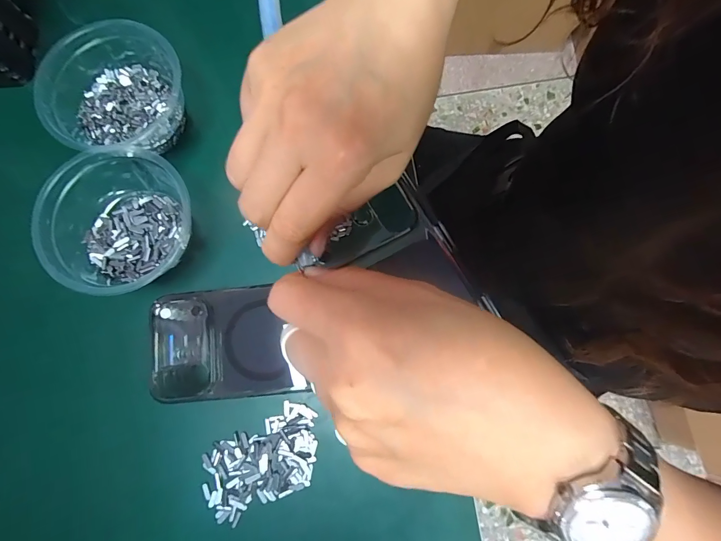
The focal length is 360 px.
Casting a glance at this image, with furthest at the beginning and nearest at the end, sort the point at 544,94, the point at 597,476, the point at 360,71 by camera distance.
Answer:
the point at 544,94
the point at 360,71
the point at 597,476

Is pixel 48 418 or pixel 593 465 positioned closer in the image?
pixel 593 465

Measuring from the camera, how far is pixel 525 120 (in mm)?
1170

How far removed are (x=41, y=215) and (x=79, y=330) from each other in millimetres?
198

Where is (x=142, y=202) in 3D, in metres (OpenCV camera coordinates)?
(-0.185, -0.058, 0.309)

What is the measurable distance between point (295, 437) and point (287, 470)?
0.075 feet

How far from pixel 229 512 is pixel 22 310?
31.8 centimetres

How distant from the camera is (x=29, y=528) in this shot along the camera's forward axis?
0.327 meters

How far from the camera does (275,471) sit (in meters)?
0.275

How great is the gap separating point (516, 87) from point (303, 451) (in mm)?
1282

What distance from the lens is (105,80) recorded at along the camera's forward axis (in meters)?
0.317

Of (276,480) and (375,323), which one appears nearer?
(375,323)

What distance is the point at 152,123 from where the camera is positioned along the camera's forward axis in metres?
0.310

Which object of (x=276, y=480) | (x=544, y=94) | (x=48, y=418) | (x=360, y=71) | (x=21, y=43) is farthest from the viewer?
(x=544, y=94)

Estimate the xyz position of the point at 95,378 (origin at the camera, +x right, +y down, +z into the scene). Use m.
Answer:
(-0.293, 0.120, 0.402)

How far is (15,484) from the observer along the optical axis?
1.128 ft

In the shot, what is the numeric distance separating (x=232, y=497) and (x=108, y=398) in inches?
8.67

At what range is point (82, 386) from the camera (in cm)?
39.6

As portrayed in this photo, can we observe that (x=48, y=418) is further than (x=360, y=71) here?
Yes

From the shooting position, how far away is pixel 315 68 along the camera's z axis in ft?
0.470

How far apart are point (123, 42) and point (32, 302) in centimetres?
28.8

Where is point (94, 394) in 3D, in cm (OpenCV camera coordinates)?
(-29.1, 13.6, 39.7)

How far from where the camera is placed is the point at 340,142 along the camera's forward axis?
0.138 metres
